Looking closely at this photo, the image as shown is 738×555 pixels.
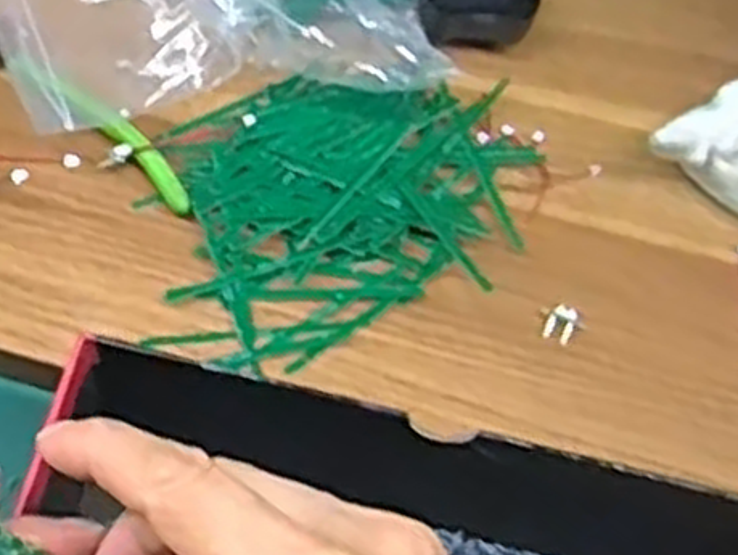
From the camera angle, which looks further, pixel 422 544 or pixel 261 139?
pixel 261 139

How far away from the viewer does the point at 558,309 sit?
469 millimetres

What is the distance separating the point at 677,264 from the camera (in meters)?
0.49

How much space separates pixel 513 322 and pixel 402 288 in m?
0.04

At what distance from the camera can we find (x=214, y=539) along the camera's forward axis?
0.24 meters

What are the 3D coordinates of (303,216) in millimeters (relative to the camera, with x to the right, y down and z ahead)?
(-27, -24, 470)

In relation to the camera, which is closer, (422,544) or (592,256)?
(422,544)

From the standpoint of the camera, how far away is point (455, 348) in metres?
0.46

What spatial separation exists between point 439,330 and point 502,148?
92 mm

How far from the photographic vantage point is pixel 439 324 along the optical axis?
1.527 ft

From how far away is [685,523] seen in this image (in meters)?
0.45

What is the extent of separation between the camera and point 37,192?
467 millimetres

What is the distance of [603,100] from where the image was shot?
0.54 meters

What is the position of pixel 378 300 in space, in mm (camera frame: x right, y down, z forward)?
(3, 9, 463)

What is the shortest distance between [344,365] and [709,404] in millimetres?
135

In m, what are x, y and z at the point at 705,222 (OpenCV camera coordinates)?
(0.134, -0.022, 0.509)

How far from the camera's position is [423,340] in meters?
0.46

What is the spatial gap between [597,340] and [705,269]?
0.06 meters

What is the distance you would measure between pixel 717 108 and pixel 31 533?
1.102 feet

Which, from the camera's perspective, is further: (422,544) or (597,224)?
(597,224)
